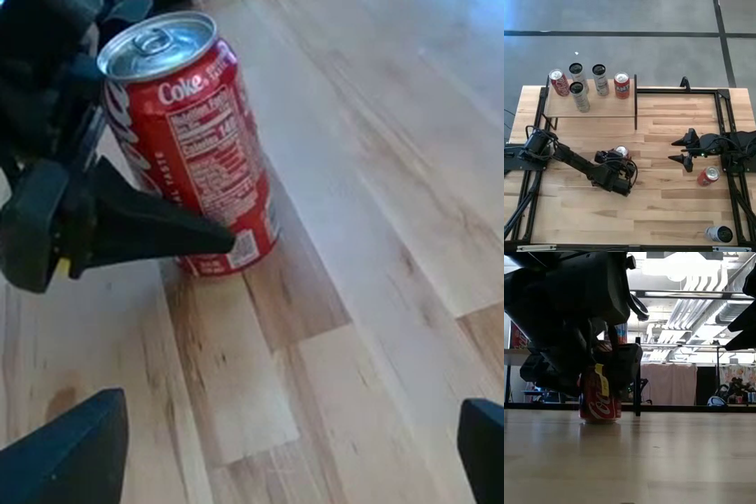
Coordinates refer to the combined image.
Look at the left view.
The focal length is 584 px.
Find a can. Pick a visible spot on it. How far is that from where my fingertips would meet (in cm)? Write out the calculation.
Where the fingertips would meet: at (305, 419), depth ≈ 10.9 cm
Can: at (190, 143), depth ≈ 26.2 cm
Ahead = object depth − fingertip depth = 26.2 − 10.9 = 15.3 cm
Right of the fingertips ≈ -3.7 cm
Down from the fingertips ≈ -9.8 cm
Distance = √(ahead² + right² + down²) = √(15.3² + (-3.7)² + (-9.8)²) = 18.5 cm
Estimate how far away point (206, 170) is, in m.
0.27
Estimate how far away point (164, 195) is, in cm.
28.1
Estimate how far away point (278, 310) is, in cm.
30.6
